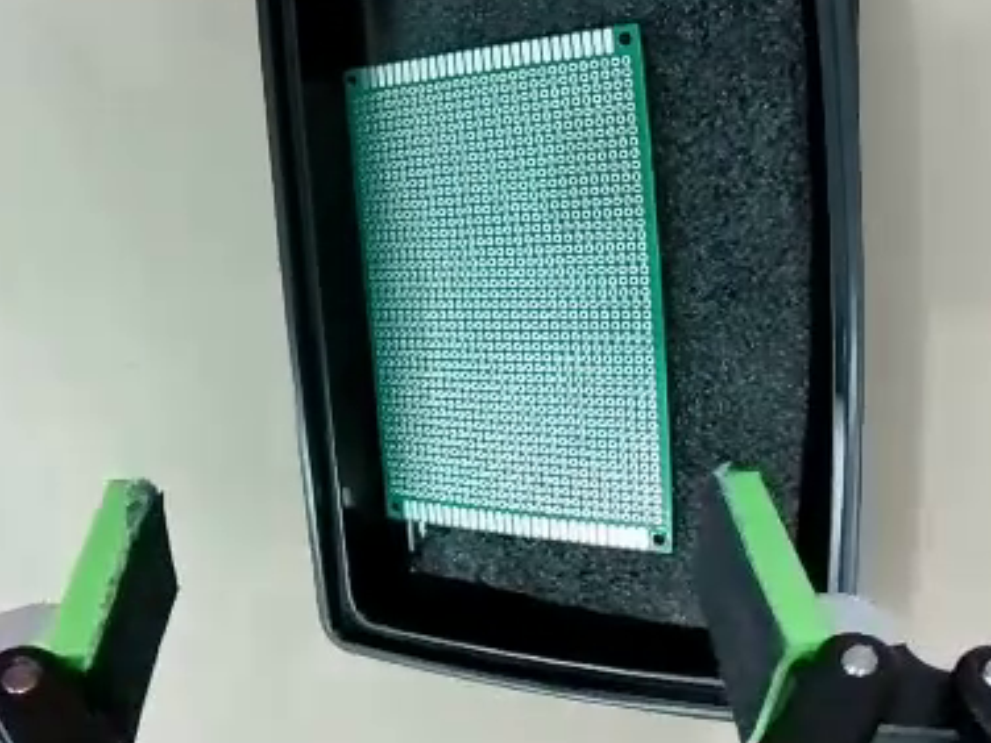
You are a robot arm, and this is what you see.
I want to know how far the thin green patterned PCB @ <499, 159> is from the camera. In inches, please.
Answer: The depth is 8.8 in.
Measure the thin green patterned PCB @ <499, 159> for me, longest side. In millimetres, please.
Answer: close to 120 mm
